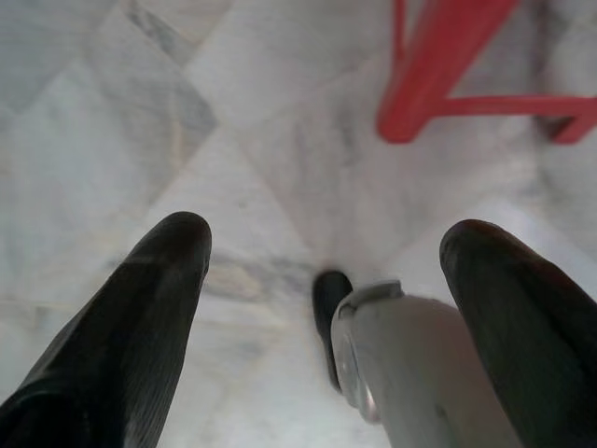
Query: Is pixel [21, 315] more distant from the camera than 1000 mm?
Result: no
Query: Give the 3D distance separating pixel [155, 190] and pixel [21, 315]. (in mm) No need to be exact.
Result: 331 mm
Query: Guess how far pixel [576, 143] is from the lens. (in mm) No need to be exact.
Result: 634 mm
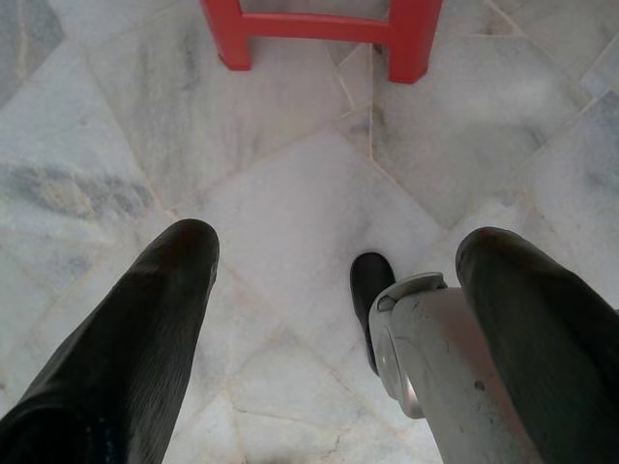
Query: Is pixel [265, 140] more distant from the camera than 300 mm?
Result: yes
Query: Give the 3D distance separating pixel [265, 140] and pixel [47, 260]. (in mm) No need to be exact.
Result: 431 mm
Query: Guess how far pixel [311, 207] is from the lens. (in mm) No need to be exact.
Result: 641 mm
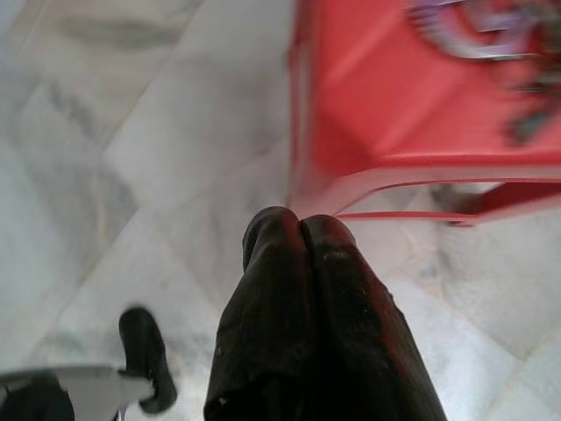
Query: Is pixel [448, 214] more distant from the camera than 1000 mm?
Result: no
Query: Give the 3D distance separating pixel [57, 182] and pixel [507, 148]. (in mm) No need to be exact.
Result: 751 mm
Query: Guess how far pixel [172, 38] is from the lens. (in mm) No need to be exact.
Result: 703 mm
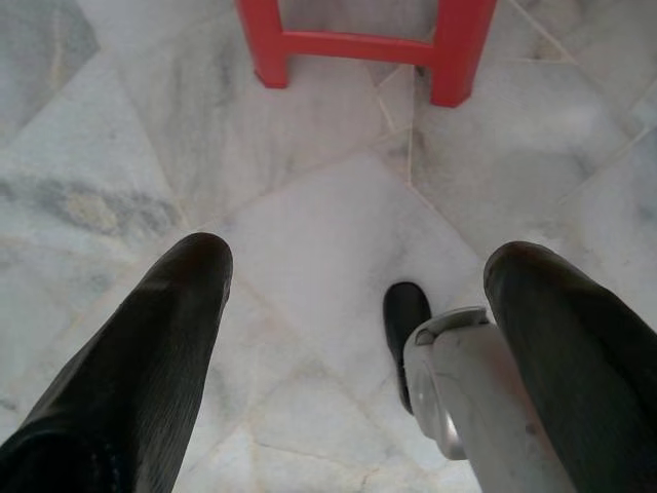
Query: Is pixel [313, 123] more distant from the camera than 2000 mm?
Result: no
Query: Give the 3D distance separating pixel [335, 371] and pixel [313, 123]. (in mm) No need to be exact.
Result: 388 mm
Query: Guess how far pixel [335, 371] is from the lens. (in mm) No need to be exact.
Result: 643 mm
